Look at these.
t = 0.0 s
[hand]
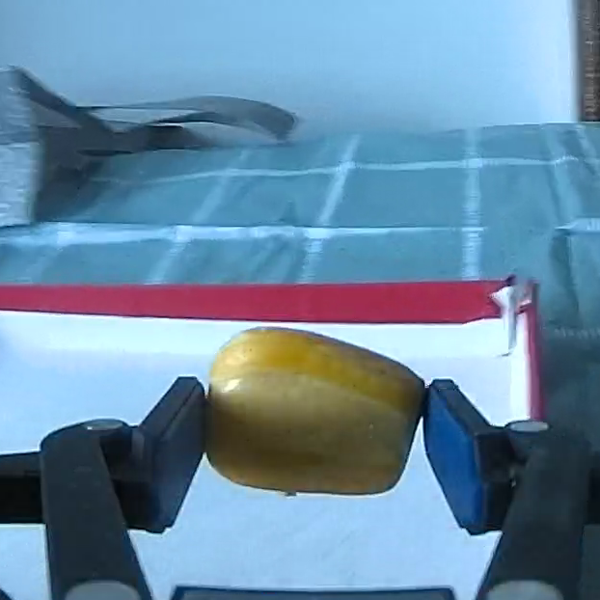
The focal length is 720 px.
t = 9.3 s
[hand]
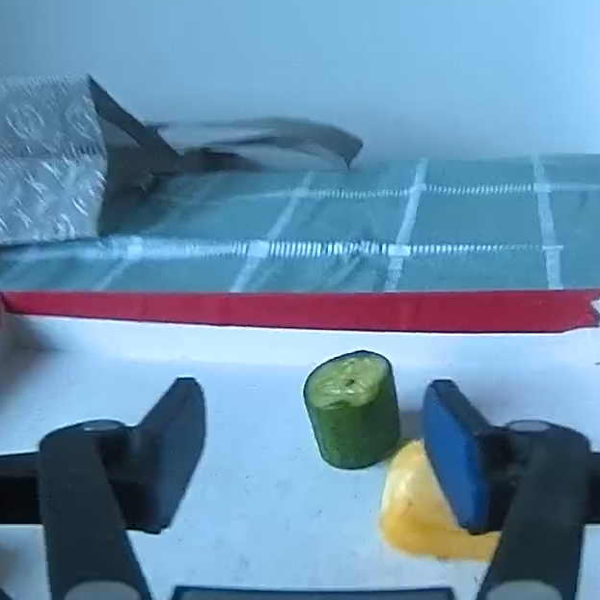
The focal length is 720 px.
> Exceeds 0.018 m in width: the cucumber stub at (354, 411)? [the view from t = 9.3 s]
Yes.
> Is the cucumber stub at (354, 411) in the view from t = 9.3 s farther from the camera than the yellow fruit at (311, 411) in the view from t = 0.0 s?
Yes.
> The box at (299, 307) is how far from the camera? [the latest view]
0.325 m.
